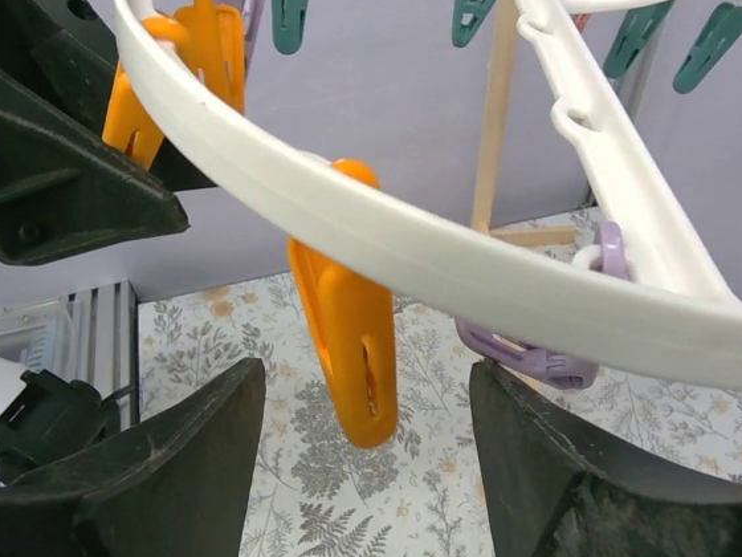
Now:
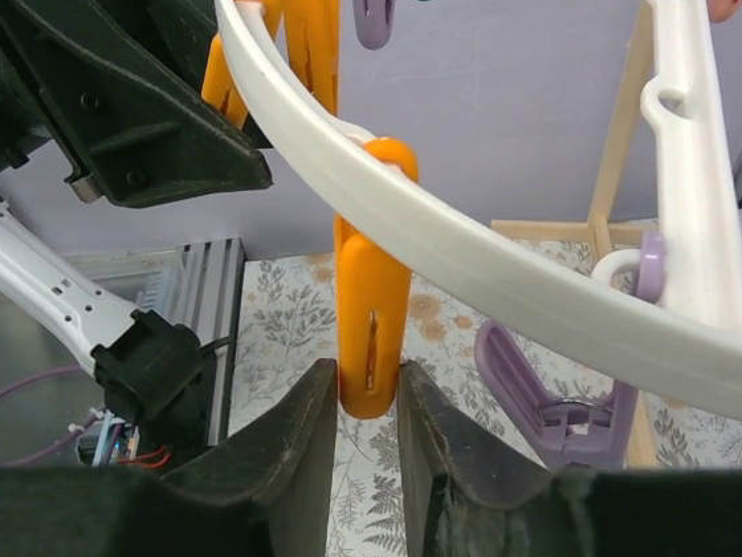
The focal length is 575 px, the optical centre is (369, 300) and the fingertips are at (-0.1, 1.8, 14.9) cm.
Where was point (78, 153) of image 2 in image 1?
out of view
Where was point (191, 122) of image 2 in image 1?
[93, 167]
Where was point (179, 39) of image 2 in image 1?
[69, 82]
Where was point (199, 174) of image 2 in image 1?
[104, 223]
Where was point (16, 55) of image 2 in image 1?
out of view
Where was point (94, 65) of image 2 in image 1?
out of view
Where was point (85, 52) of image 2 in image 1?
out of view
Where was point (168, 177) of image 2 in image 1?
[68, 228]
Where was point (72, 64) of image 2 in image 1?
out of view
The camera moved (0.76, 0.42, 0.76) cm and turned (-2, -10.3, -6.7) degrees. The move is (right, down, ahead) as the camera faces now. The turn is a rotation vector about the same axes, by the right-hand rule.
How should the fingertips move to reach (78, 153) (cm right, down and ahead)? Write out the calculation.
Same point in image 1: out of view, so can't triangulate
Estimated depth: about 21.6 cm
Right of the camera = (x - centre x) * depth / focal length = (78 - 369) * 21.6 / 575 = -10.9 cm
Down from the camera = (y - centre y) * depth / focal length = (153 - 300) * 21.6 / 575 = -5.5 cm
Offset = (right, down, depth) - fingertips = (-10.9, -5.5, 21.6) - (-0.1, 1.8, 14.9) = (-10.8, -7.3, 6.7) cm
Between the fingers? no
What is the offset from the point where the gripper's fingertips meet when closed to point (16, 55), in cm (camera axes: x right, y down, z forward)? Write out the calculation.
Same point in image 1: out of view, so can't triangulate
Estimated depth: about 20.2 cm
Right of the camera: about -12.6 cm
Down from the camera: about -8.8 cm
Offset = (right, down, depth) - fingertips = (-12.6, -8.8, 20.2) - (-0.1, 1.8, 14.9) = (-12.5, -10.6, 5.3) cm
Between the fingers? no
